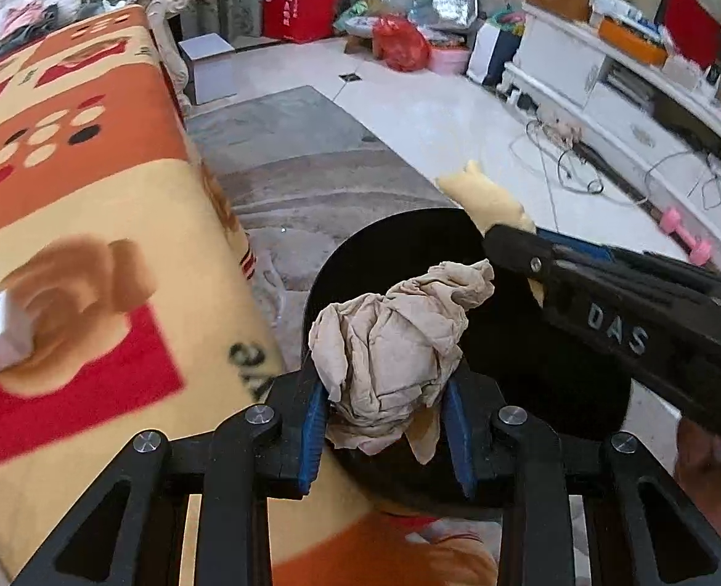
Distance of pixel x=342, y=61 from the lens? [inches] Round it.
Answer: approx. 61 in
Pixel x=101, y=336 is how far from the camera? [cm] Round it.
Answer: approx. 17 cm
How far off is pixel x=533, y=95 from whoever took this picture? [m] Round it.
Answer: approx. 1.35 m
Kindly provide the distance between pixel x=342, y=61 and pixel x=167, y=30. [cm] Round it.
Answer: approx. 88 cm
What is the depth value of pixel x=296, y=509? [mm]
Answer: approx. 135 mm
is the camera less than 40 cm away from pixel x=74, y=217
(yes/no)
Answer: yes
